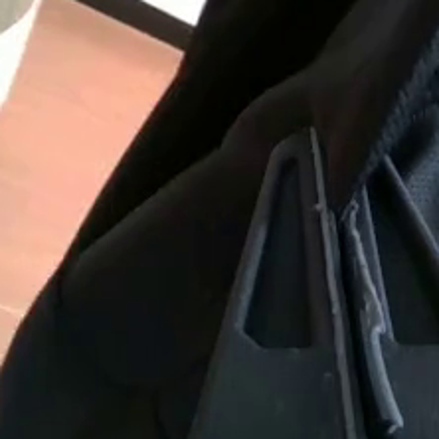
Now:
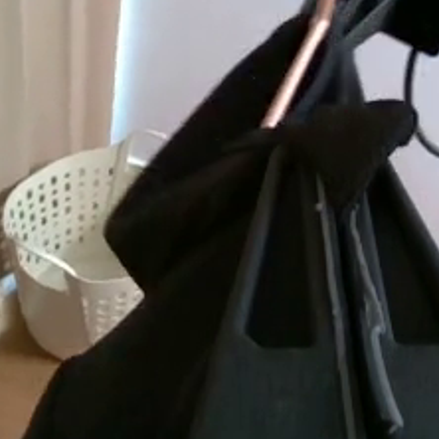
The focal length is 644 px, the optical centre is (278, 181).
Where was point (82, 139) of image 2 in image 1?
out of view
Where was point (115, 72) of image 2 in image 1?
out of view
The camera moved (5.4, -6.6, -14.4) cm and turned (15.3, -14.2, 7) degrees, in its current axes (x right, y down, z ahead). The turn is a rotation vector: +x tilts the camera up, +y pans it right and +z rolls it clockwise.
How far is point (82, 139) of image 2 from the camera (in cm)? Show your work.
In image 1: out of view, so can't triangulate
Depth by eye ~ 153.3 cm
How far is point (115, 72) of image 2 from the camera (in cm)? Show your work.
In image 1: out of view, so can't triangulate
Depth by eye ~ 159.0 cm
